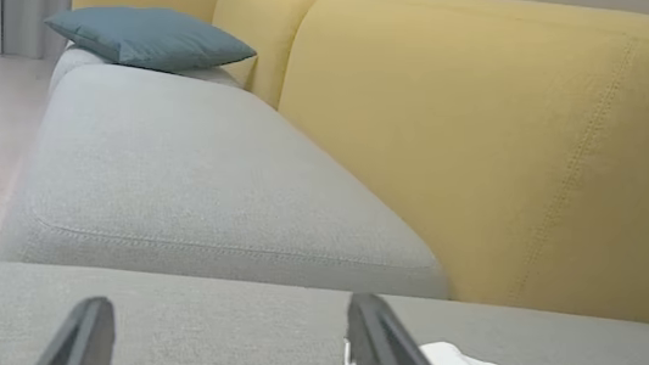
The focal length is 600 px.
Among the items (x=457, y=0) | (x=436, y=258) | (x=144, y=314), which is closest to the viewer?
(x=144, y=314)

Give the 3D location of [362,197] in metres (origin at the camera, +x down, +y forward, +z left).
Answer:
(0.025, 0.939, -0.056)

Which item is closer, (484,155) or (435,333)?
(435,333)

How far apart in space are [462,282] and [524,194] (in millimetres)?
148

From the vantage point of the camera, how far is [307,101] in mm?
1524

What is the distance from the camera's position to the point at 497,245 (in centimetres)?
79.8

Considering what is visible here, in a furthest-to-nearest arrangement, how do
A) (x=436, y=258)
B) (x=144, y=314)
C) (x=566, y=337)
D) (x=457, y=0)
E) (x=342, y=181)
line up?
1. (x=457, y=0)
2. (x=342, y=181)
3. (x=436, y=258)
4. (x=566, y=337)
5. (x=144, y=314)

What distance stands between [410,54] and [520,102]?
1.054 ft

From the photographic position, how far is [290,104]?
5.333 feet

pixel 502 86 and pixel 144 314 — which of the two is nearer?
pixel 144 314

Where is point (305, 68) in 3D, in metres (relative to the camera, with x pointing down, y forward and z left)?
(-0.289, 1.591, 0.054)

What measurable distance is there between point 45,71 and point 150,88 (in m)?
2.16

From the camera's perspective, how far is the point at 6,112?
2.17 metres

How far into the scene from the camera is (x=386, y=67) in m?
1.17

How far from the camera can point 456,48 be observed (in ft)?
3.21

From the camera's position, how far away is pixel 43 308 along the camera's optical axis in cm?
37.5

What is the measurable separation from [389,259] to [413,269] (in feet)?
0.12

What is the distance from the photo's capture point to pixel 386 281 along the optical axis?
742mm

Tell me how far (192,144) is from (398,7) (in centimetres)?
54.7

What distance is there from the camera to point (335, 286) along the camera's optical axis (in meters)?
0.72

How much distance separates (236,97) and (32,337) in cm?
121.9

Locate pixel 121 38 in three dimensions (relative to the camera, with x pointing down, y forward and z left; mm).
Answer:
(-399, 1633, 558)

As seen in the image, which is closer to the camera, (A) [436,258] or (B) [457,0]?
(A) [436,258]
